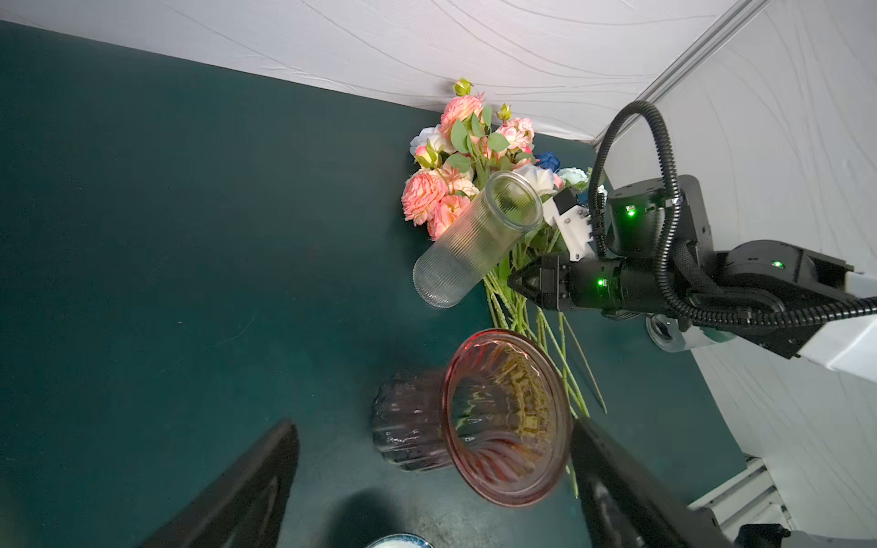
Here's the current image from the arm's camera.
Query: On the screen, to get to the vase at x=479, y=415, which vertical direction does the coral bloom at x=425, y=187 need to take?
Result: Down
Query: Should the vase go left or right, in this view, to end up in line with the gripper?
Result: Left
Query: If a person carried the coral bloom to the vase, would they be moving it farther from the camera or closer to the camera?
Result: Closer
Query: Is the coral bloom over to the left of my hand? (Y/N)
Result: Y
